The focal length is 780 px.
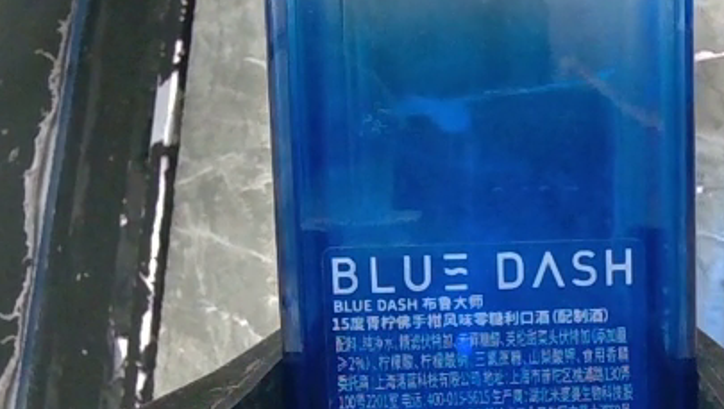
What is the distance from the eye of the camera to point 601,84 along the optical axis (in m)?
0.10

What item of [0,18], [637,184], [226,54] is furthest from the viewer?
[0,18]

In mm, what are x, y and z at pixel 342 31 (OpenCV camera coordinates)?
(-2, -24, 110)

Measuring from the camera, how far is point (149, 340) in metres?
0.32

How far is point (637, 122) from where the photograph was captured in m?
0.10

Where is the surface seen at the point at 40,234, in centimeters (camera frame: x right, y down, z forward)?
(-13.1, 1.3, 36.0)

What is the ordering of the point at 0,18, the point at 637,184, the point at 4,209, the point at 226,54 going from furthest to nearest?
the point at 0,18 → the point at 4,209 → the point at 226,54 → the point at 637,184

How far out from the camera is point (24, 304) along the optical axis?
0.35 metres

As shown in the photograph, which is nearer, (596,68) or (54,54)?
(596,68)

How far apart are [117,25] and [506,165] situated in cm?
31.0

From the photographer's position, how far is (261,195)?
0.31m

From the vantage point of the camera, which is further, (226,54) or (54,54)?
(54,54)

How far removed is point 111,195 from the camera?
1.143 feet

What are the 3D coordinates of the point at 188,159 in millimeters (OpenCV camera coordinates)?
(-67, -17, 333)

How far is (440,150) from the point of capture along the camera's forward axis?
10.6 centimetres

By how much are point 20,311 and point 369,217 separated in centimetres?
28.2

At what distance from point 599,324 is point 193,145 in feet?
0.84

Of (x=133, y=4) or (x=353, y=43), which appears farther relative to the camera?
(x=133, y=4)

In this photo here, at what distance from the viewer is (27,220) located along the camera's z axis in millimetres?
366

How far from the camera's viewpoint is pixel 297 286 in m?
0.11

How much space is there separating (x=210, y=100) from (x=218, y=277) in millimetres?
76

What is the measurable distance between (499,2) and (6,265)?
31.1cm
